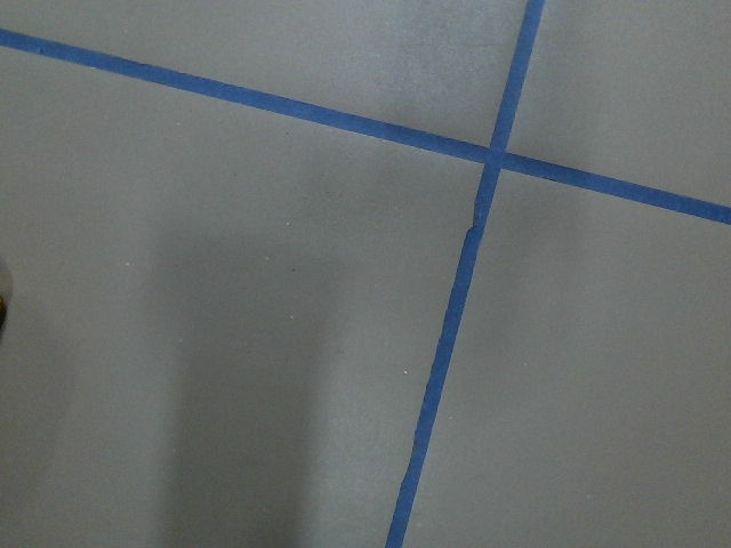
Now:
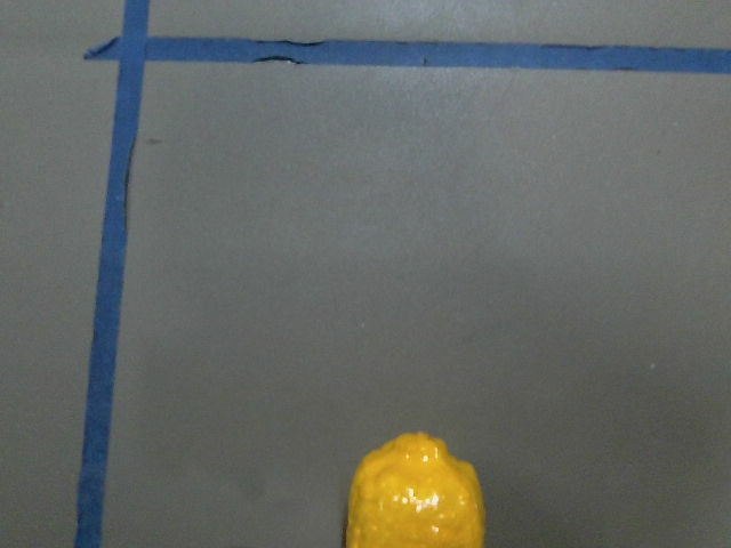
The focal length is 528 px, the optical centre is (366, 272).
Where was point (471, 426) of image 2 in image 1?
[24, 274]
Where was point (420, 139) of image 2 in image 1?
[31, 100]
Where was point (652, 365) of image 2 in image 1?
[134, 263]
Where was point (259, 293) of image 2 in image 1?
out of view
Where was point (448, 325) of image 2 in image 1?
[24, 215]
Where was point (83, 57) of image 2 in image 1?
out of view
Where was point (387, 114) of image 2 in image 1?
[15, 80]
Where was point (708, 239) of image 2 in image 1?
[186, 197]
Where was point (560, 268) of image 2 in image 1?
[95, 196]
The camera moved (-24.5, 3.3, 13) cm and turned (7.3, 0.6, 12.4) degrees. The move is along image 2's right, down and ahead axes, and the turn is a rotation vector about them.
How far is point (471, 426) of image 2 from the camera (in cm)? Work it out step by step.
Match in image 1: (24, 274)
Lens distortion: small
Corrected for the turn = (24, 274) rotated by (-7.3, -0.6, -12.4) degrees = (26, 418)
Parallax in x = 26 − 471 = -445 px
Pixels from centre = 26 − 366 = -340 px
Depth = (focal length × move right − pixels from centre × move ahead) ÷ parallax = (528 × (-24.5) − (-340) × 13) ÷ (-445) = (-12936 − (-4420)) ÷ (-445) = -8516 ÷ (-445) = 19.1 cm
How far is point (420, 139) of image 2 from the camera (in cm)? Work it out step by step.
Match in image 1: (31, 100)
Lens distortion: small
Corrected for the turn = (31, 100) rotated by (-7.3, -0.6, -12.4) degrees = (10, 245)
Parallax in x = 10 − 420 = -410 px
Pixels from centre = 10 − 366 = -356 px
Depth = (focal length × move right − pixels from centre × move ahead) ÷ parallax = (528 × (-24.5) − (-356) × 13) ÷ (-410) = (-12936 − (-4628)) ÷ (-410) = -8308 ÷ (-410) = 20.3 cm
